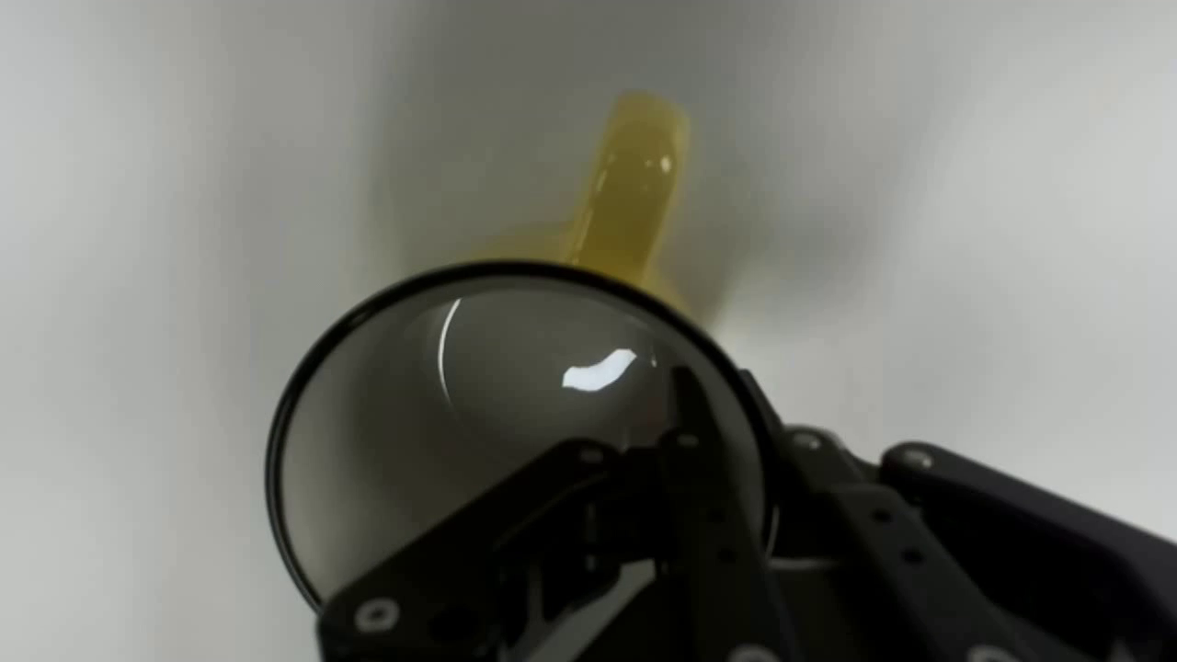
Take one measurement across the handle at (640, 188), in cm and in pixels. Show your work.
True span: about 2.2 cm
Edge pixels: (593, 174), (673, 199)
Span in the image = sqrt((673 - 593)^2 + (199 - 174)^2) = 84 px
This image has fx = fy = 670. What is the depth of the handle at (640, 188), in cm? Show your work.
Depth = focal length * true span / span in the image = 670 * 2.2 / 84 = 17.5 cm
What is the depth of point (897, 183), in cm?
17.1
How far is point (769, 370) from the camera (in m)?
0.189
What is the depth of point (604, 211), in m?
0.176
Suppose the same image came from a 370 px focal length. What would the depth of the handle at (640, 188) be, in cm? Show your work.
Depth = focal length * true span / span in the image = 370 * 2.2 / 84 = 9.7 cm
